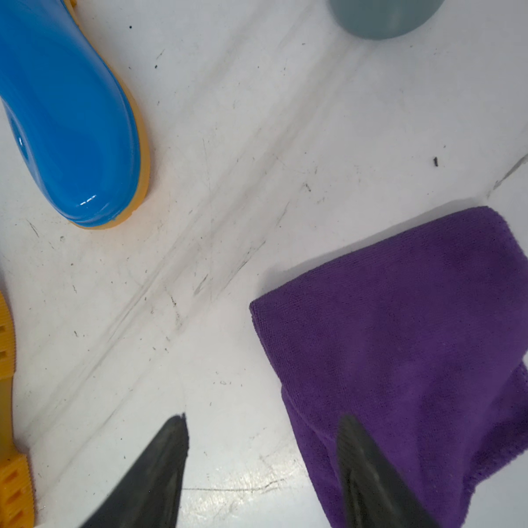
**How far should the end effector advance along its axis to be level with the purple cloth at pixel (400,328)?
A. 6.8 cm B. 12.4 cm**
A

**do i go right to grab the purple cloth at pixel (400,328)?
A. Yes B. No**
A

